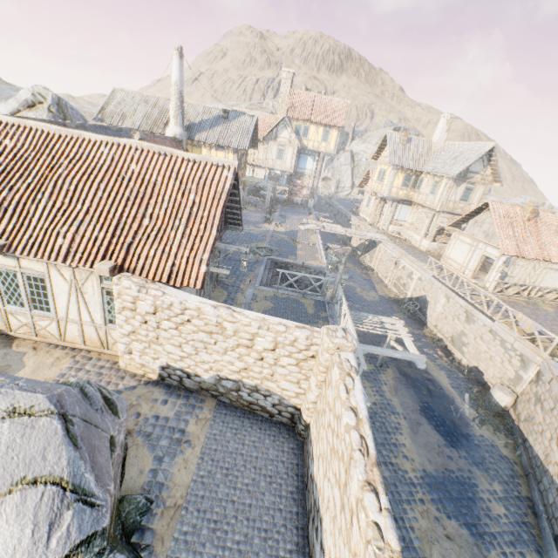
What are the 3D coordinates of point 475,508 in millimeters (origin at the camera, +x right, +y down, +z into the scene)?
(6865, 8022, 9742)

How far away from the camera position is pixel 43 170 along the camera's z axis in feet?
27.2

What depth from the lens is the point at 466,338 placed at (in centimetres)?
1745

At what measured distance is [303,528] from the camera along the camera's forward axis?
562 cm

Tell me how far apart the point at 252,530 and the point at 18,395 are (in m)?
4.78

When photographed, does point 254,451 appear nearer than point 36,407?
No

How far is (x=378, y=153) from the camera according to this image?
30.6 m

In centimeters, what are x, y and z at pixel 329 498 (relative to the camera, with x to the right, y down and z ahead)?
(85, 370, 471)

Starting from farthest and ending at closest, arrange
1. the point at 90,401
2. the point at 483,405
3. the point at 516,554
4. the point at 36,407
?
the point at 483,405, the point at 516,554, the point at 90,401, the point at 36,407

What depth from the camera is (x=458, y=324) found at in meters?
18.2

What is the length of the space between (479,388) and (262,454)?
1463 centimetres

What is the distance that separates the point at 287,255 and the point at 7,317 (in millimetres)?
14470

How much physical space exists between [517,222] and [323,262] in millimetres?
14028

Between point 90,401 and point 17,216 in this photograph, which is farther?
point 17,216

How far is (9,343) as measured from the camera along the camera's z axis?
27.7 feet

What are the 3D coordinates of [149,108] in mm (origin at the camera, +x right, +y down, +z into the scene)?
(-11776, -15503, 25375)

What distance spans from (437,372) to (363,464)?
1475cm

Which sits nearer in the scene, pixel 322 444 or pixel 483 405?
pixel 322 444

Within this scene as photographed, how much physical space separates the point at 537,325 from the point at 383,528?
15412mm

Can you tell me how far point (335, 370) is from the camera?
5.64 meters

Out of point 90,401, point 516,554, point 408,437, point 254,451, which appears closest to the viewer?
point 90,401

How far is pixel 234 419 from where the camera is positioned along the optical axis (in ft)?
24.6

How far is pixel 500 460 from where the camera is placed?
11633 mm
